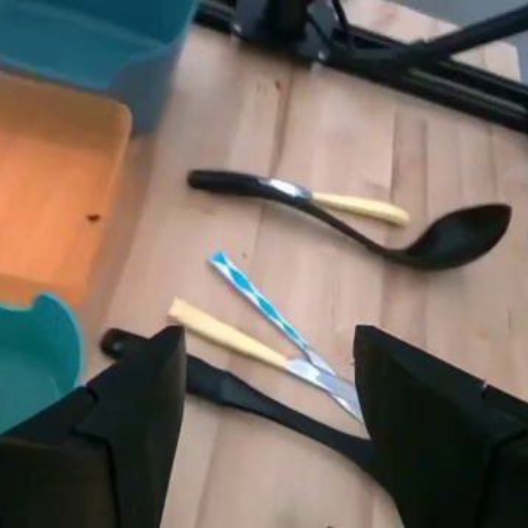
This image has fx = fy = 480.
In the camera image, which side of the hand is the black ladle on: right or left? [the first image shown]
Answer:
right
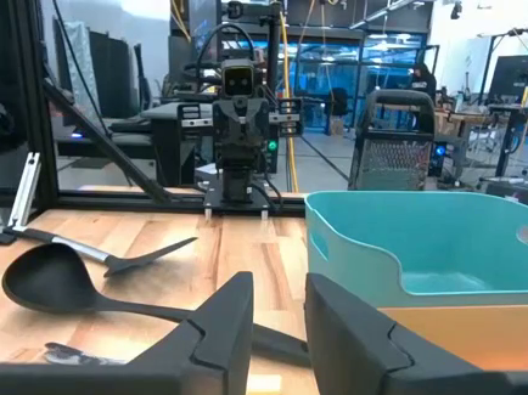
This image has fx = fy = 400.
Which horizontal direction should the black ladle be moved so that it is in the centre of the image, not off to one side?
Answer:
right
